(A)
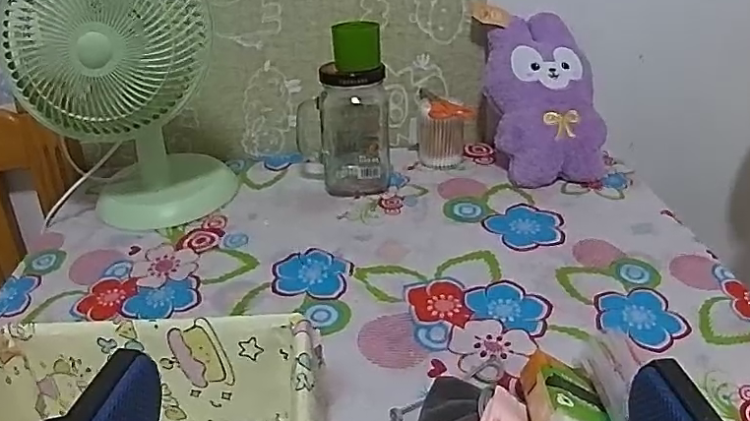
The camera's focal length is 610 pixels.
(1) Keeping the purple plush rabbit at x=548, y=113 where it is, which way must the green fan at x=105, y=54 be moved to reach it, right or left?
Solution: Right.
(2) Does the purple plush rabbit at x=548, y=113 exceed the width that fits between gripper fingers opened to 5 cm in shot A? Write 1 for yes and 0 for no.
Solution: 1
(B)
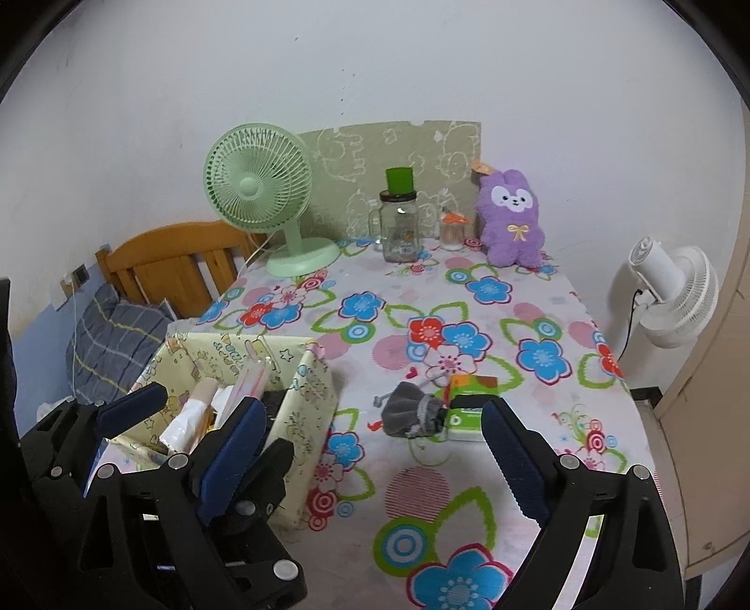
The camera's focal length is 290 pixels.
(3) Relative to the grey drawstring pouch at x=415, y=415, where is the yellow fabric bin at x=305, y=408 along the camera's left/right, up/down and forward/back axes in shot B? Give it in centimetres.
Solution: Left by 9.5 cm, then up by 1.6 cm, then back by 3.3 cm.
